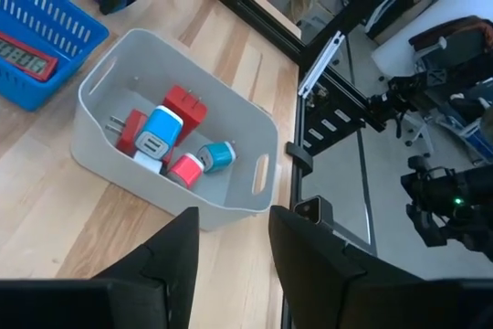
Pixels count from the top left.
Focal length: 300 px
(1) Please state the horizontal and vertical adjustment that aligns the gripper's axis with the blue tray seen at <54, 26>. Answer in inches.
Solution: left: 7.0 in, up: 3.5 in
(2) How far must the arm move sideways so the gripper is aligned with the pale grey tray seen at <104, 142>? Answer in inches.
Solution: left: 3.8 in
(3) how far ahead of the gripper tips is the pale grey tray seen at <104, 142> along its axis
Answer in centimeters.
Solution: 13.6 cm
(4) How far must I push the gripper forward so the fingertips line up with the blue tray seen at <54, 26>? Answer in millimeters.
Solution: 249 mm
